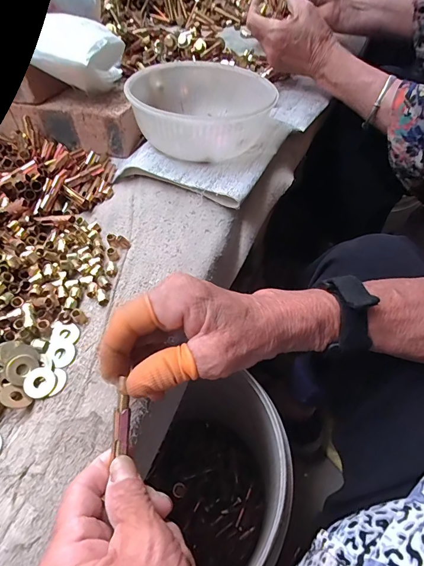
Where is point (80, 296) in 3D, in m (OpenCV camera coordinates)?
(-0.114, 0.012, 0.305)

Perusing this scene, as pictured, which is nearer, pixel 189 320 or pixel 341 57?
pixel 189 320

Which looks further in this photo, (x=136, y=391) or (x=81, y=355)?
(x=81, y=355)

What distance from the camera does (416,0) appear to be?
0.579 meters

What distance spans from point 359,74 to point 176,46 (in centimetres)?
27.9

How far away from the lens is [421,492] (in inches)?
9.88

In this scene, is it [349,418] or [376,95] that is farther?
[376,95]

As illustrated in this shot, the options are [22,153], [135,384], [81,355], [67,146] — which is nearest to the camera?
[135,384]

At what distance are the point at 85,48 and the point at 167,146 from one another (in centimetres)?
13.0

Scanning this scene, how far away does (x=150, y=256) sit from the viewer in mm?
332

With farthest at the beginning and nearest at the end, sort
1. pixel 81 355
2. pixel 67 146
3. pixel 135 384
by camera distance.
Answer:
pixel 67 146 > pixel 81 355 > pixel 135 384

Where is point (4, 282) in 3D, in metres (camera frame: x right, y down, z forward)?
(-0.170, 0.000, 0.286)

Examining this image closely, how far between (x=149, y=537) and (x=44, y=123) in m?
0.438

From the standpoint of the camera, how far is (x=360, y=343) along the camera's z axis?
0.845 ft

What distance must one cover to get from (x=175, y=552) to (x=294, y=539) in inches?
22.99

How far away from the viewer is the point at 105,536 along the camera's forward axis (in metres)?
0.178

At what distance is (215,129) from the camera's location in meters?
0.333

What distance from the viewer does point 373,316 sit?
10.20 inches

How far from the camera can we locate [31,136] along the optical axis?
1.298ft

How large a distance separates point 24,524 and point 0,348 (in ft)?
0.395

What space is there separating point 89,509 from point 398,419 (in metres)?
0.267

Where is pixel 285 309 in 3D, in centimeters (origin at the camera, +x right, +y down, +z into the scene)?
(5.1, 1.8, 24.2)

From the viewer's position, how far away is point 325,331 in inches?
9.89
